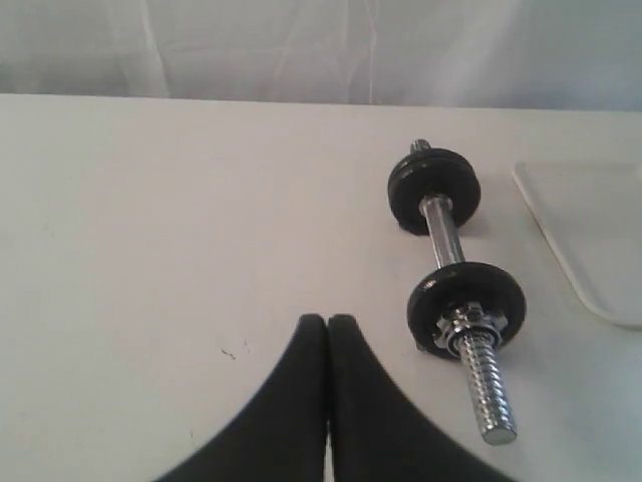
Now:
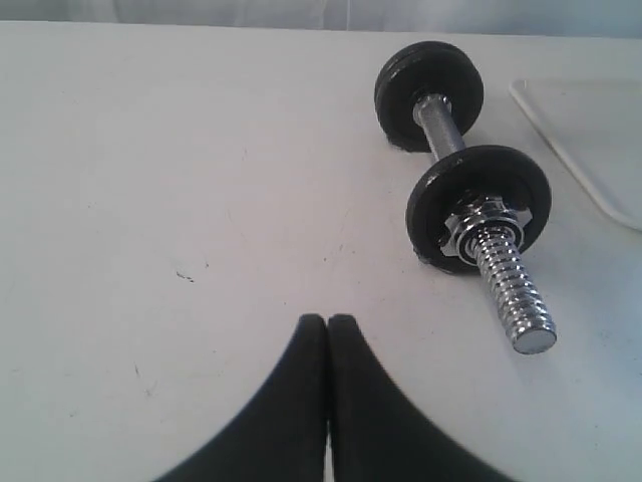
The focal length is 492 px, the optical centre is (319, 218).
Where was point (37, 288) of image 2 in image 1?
[112, 362]
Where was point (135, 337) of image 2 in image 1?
[188, 408]
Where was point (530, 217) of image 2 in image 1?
[506, 323]
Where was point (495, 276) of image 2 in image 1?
[474, 376]
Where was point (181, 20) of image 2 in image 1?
[223, 94]
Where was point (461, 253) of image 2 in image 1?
[450, 348]
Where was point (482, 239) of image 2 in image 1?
[466, 340]
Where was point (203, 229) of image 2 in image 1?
[240, 310]
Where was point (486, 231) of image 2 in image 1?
[470, 334]
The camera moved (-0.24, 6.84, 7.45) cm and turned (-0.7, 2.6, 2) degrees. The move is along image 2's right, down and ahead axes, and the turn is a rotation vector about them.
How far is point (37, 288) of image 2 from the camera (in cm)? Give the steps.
Match in image 1: (112, 362)
Lens distortion: small
With the camera's turn undone = (112, 362) rotated by (0.7, -2.6, -2) degrees = (91, 366)
Parallax in y = 366 - 288 = 78 px
Pixels from centre = 366 - 218 = 148 px
Depth = (focal length * move down - pixels from centre * move ahead) / parallax = (492 * 6.84 - 148 * 7.45) / 78 = (3365.28 - 1102.6) / 78 = 2262.68 / 78 = 29.0 cm
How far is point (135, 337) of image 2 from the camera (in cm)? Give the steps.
Match in image 1: (188, 408)
Lens distortion: small
With the camera's turn undone = (188, 408) rotated by (0.7, -2.6, -2) degrees = (171, 408)
Parallax in y = 408 - 337 = 71 px
Pixels from centre = 408 - 218 = 190 px
Depth = (focal length * move down - pixels from centre * move ahead) / parallax = (492 * 6.84 - 190 * 7.45) / 71 = (3365.28 - 1415.5) / 71 = 1949.78 / 71 = 27.5 cm
